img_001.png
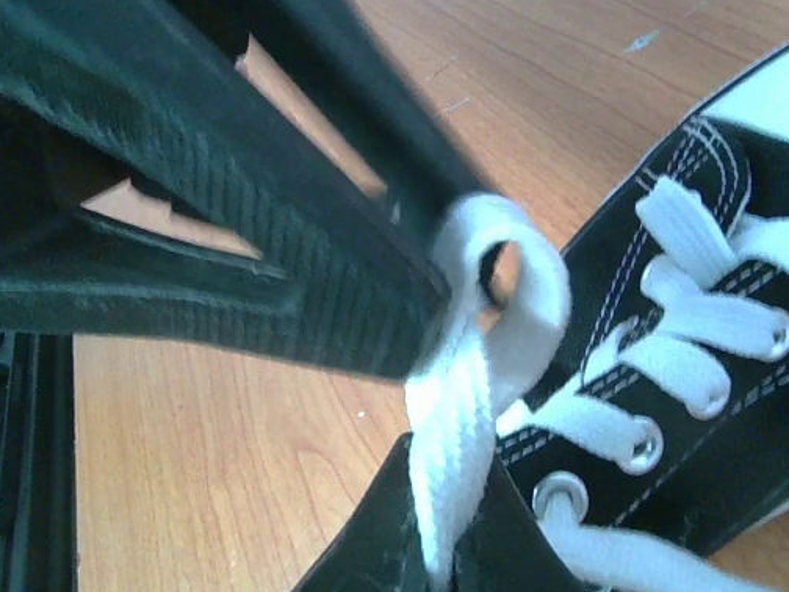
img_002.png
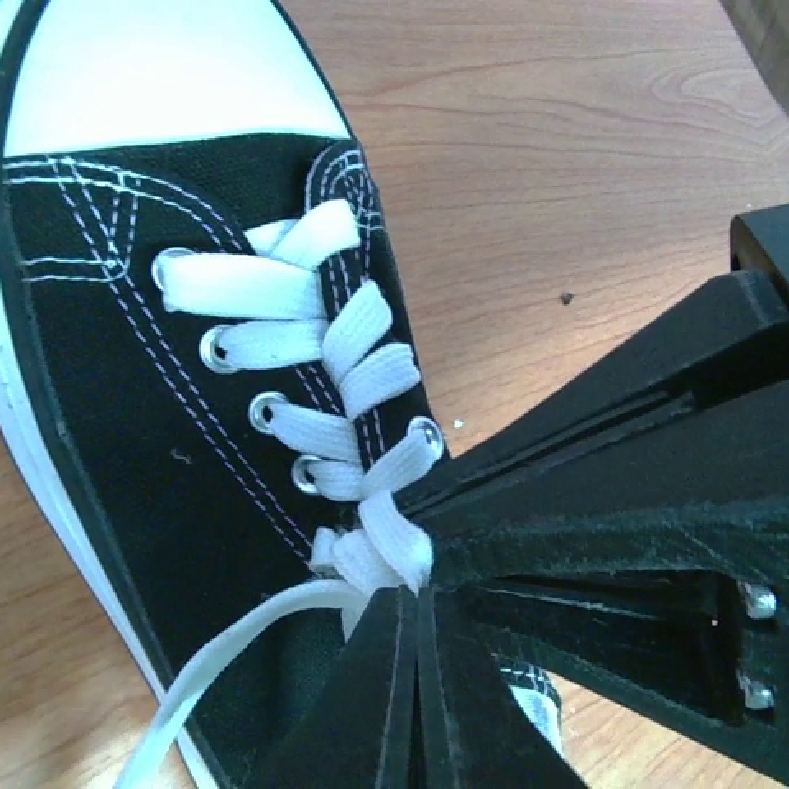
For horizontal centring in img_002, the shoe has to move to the right.
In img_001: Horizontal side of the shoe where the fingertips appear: left
